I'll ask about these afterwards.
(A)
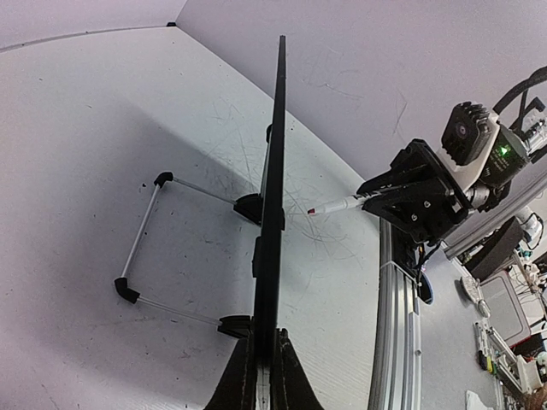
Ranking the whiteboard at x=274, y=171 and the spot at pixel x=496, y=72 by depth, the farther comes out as the spot at pixel x=496, y=72.
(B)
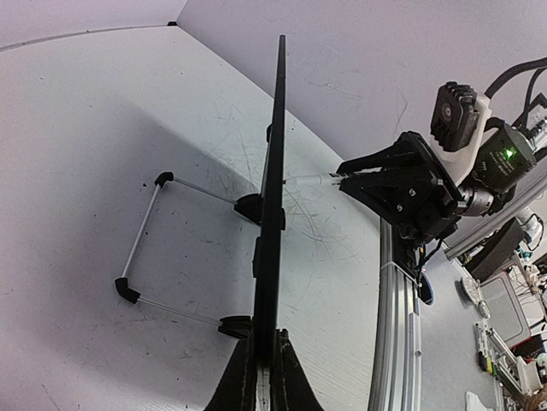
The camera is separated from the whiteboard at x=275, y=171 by 10.0 centimetres.
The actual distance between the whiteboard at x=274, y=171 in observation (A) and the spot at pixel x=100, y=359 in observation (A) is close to 20.2 centimetres.
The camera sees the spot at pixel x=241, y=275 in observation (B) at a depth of 31.3 centimetres.
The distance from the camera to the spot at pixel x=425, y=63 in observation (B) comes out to 56.2 centimetres.
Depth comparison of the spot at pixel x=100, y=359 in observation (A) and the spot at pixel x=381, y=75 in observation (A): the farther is the spot at pixel x=381, y=75 in observation (A).
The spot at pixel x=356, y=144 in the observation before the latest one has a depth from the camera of 70.9 centimetres.
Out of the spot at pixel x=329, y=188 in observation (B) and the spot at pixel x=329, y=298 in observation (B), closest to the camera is the spot at pixel x=329, y=298 in observation (B).
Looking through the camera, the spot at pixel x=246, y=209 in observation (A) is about 36.5 centimetres away.
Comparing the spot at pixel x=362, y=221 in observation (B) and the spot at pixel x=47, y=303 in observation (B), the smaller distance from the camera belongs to the spot at pixel x=47, y=303 in observation (B).
